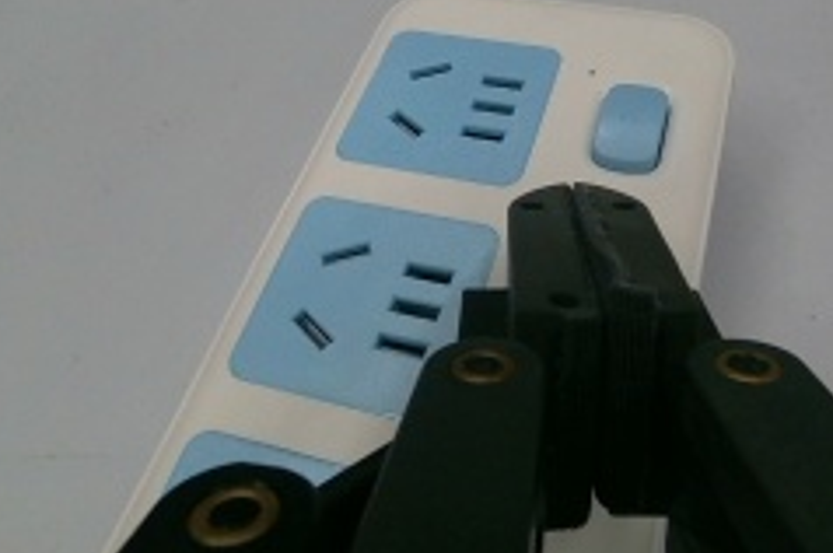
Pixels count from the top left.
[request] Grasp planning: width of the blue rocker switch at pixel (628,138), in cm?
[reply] 1 cm
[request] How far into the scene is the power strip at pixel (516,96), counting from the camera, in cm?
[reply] 14 cm
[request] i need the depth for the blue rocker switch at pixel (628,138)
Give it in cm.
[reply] 13 cm
